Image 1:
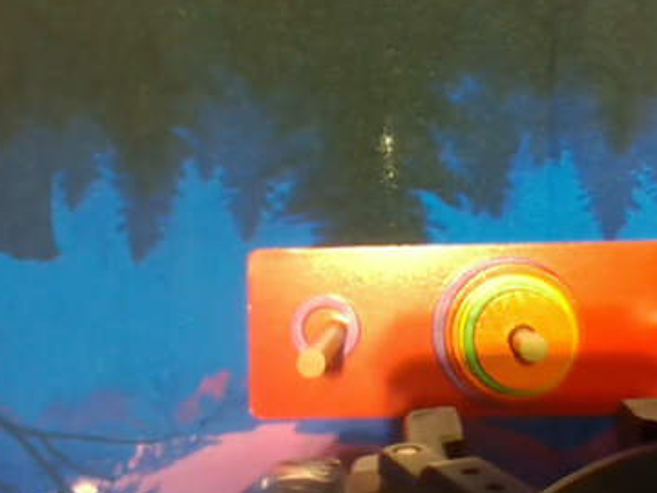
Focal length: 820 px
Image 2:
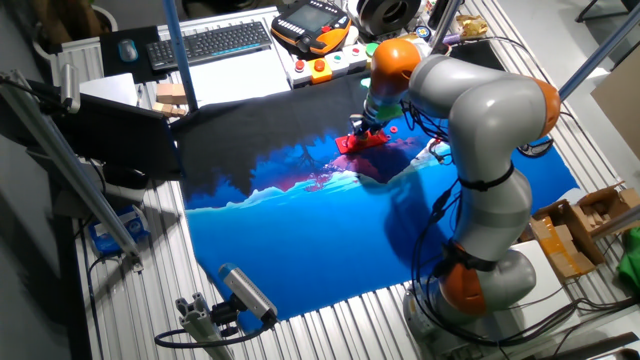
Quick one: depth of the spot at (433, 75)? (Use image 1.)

29.6 centimetres

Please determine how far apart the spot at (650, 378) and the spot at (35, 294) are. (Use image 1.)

21.9 centimetres

